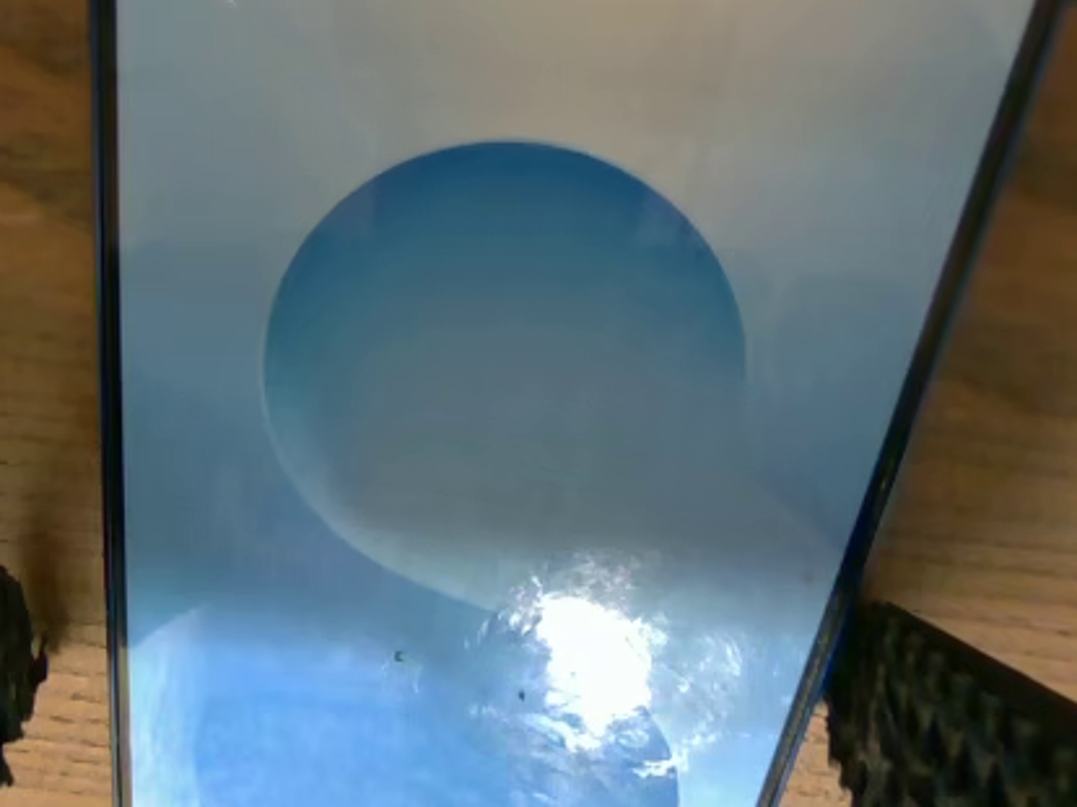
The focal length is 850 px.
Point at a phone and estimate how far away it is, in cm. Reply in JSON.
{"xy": [559, 138], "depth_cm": 7.1}
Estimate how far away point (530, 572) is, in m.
0.086
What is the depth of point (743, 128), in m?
0.070
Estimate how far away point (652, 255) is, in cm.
7.4
